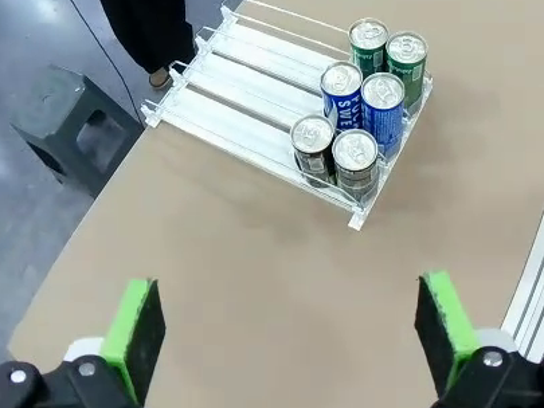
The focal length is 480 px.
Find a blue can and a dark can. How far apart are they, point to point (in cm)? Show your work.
Blue can: pixel (383, 90), depth ≈ 55.8 cm
Dark can: pixel (340, 79), depth ≈ 57.6 cm
Gap in the image plane ≈ 5.1 cm
Depth gap = 57.6 - 55.8 = 1.8 cm
Total distance = √(gap in the image plane² + depth gap²) = √(5.1² + 1.8²) = 5.4 cm
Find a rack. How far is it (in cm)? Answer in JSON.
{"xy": [251, 79], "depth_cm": 76.4}
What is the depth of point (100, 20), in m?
2.202
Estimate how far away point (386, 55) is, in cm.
61.2
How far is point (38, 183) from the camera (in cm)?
178.9
